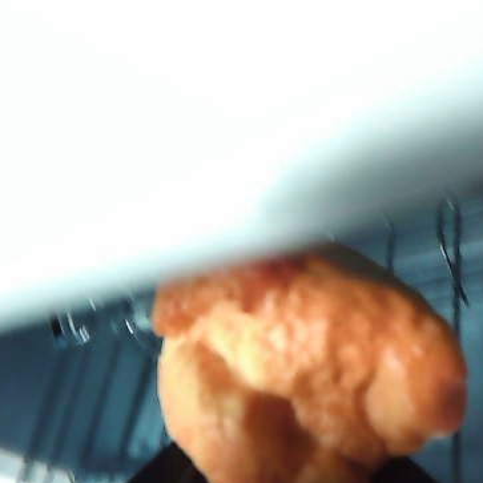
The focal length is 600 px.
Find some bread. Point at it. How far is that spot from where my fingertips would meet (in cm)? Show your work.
Where the fingertips would meet: pixel (281, 429), depth: about 12.3 cm
Bread: pixel (309, 370), depth: about 8.2 cm
Forward = object depth - fingertip depth = 8.2 - 12.3 = -4.1 cm
Right of the fingertips: about 0.3 cm
Down from the fingertips: about -1.8 cm
Distance = sqrt(forward^2 + right^2 + down^2) = sqrt((-4.1)^2 + 0.3^2 + (-1.8)^2) = 4.5 cm
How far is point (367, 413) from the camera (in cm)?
8.4
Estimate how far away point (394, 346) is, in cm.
8.4
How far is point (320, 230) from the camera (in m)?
0.070
